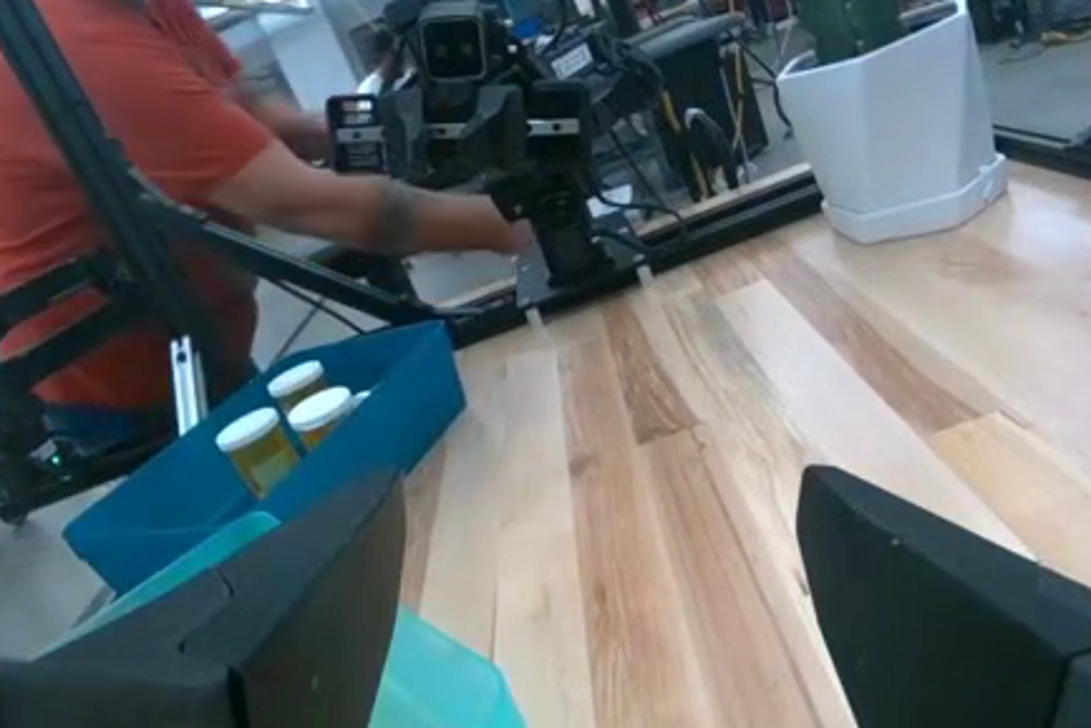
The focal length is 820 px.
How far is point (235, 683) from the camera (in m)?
0.062
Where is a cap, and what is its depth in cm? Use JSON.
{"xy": [250, 426], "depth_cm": 57.9}
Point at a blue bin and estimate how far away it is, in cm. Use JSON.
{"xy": [185, 497], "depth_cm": 61.8}
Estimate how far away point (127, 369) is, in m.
0.839
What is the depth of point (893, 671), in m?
0.080
